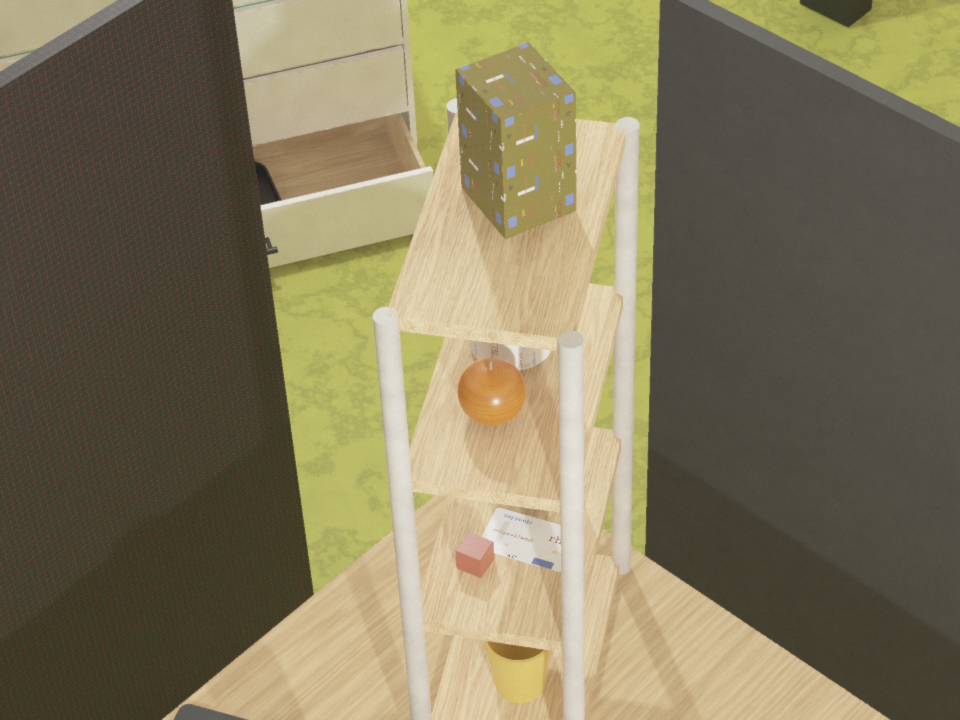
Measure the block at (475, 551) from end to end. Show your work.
Physical size ≈ 3.6 cm
Edge pixels: (467, 572), (481, 537)
Apparent size = √((481 − 467)² + (572 − 537)²) = 38 px
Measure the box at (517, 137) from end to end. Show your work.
Physical size ≈ 15.0 cm
Edge pixels: (513, 48), (523, 231)
Apparent size = √((523 − 513)² + (231 − 48)²) = 183 px
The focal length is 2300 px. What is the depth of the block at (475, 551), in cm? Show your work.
Distance = focal length × physical size ÷ apparent size = 2300 × 3.6 ÷ 38 = 217.9 cm
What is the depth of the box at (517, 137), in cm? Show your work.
Distance = focal length × physical size ÷ apparent size = 2300 × 15.0 ÷ 183 = 188.5 cm
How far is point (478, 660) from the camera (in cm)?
232.1
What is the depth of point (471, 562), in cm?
213.4
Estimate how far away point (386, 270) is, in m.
3.789
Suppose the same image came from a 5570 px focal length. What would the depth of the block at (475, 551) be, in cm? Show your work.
Distance = focal length × physical size ÷ apparent size = 5570 × 3.6 ÷ 38 = 527.7 cm
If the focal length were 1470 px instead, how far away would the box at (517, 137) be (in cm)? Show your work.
Distance = focal length × physical size ÷ apparent size = 1470 × 15.0 ÷ 183 = 120.5 cm
